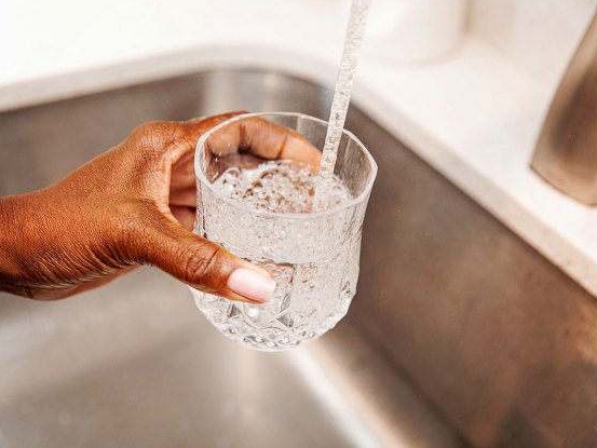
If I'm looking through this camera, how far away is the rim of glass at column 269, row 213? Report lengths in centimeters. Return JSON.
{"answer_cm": 46.7}
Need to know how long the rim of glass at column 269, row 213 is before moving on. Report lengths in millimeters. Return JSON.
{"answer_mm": 79}
